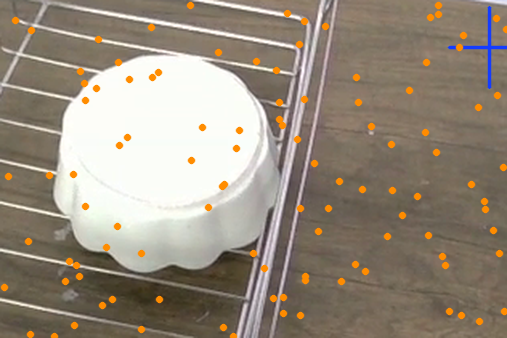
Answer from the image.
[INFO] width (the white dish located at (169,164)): 12 cm
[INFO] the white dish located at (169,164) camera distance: 34 cm
